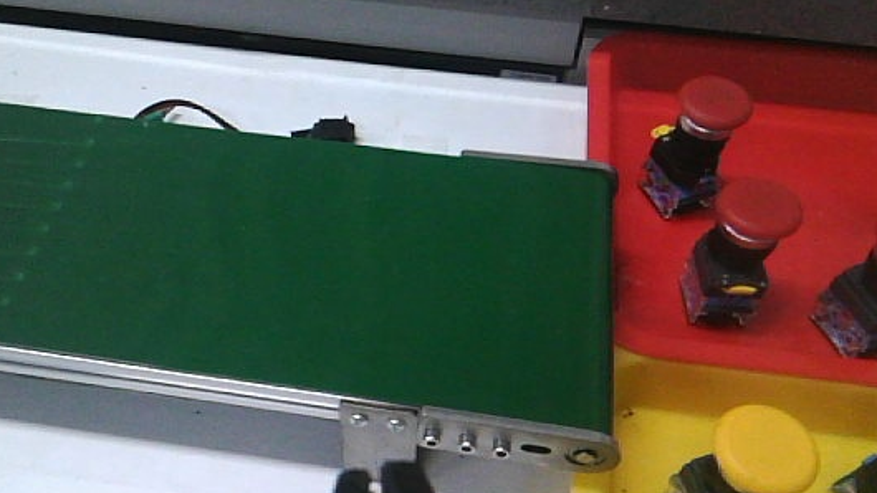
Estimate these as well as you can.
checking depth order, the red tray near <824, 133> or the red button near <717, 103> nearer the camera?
red button
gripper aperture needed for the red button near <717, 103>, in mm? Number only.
36
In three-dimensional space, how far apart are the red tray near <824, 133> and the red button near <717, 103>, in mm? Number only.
147
